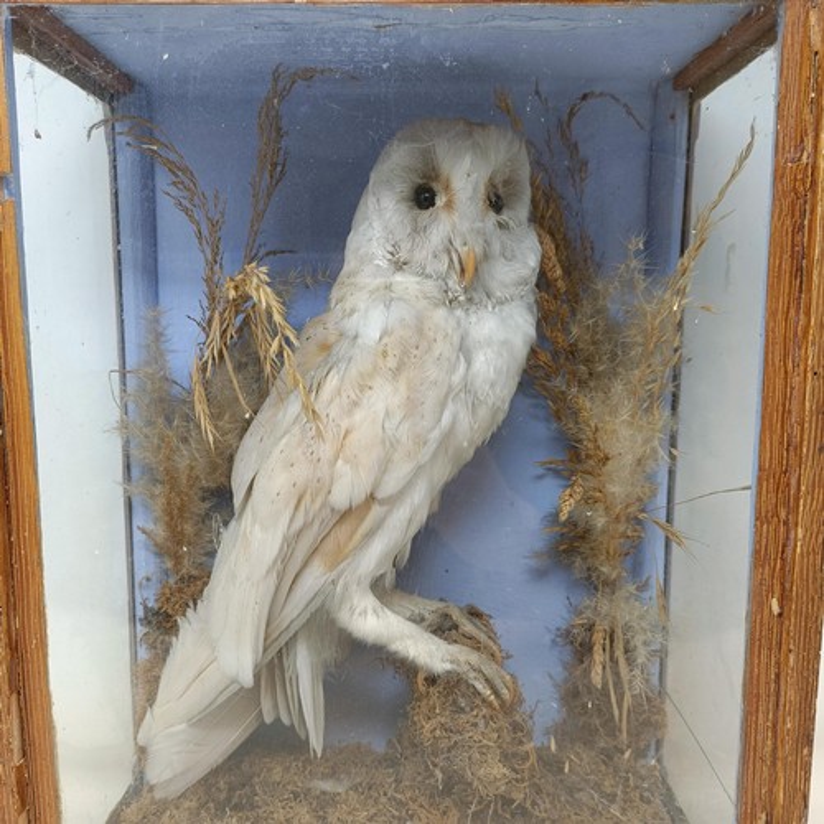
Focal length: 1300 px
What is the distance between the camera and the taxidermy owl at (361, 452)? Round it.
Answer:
61 cm.
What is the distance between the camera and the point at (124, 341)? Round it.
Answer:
65 cm.
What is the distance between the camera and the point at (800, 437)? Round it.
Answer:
57 cm.
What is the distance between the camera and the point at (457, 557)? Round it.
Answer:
68 cm.
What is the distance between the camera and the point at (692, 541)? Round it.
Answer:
65 cm.
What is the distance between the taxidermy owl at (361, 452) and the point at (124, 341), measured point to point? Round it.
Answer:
14 cm.
